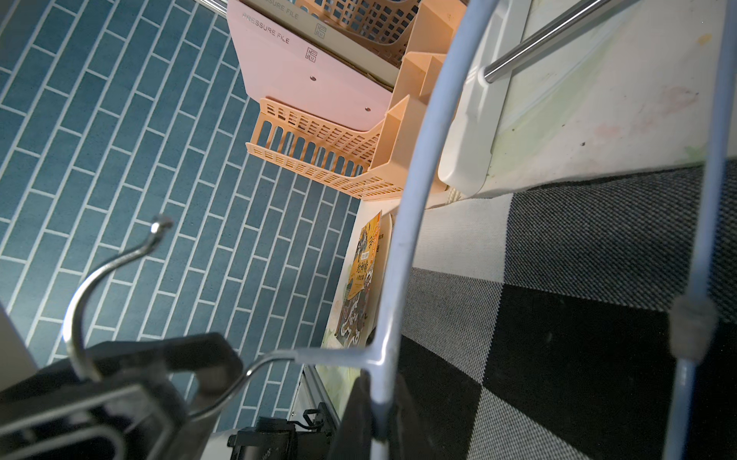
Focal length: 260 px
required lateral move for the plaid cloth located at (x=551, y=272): Right
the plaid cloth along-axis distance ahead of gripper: 8.4 centimetres
